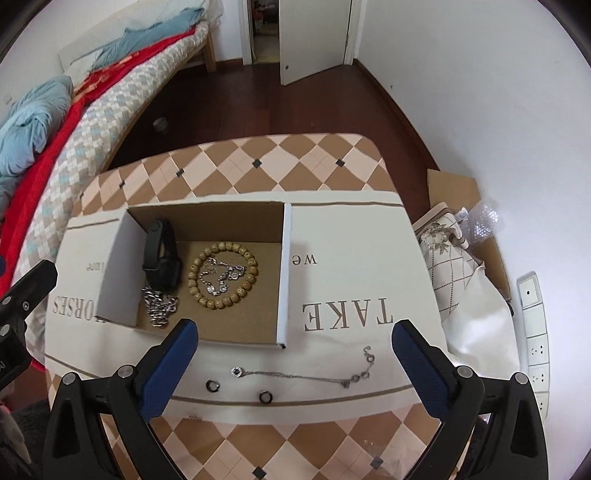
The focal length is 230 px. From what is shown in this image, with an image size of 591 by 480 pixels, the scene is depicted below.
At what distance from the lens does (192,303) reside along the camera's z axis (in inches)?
8.88

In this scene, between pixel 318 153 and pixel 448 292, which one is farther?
pixel 448 292

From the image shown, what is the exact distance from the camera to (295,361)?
0.203 metres

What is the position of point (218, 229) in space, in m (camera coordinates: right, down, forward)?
(-0.082, -0.011, 0.241)

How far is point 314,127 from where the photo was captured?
3.558 ft

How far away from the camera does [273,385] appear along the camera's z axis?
19.1 centimetres

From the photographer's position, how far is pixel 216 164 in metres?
0.323

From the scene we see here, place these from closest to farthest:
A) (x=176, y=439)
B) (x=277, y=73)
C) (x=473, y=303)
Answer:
(x=176, y=439) → (x=473, y=303) → (x=277, y=73)

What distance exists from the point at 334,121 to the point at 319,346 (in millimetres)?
1174

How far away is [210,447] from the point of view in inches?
6.02

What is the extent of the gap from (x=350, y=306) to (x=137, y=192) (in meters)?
0.344

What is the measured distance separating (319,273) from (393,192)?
164mm

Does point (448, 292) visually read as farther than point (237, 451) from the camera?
Yes

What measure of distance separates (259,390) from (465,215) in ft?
2.435

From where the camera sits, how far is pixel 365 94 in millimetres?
1313

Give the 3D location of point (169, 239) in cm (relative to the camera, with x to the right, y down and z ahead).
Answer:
(-13.4, -0.2, 22.4)

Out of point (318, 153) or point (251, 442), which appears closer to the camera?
point (251, 442)

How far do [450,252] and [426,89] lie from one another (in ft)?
2.742

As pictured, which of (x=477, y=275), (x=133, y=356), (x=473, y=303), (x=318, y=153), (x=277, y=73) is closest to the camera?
(x=133, y=356)

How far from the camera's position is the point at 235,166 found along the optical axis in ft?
1.052

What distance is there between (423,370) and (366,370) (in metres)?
0.152

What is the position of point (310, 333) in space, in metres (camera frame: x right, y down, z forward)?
(0.015, 0.091, 0.216)

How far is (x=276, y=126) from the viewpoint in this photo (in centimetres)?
107.9
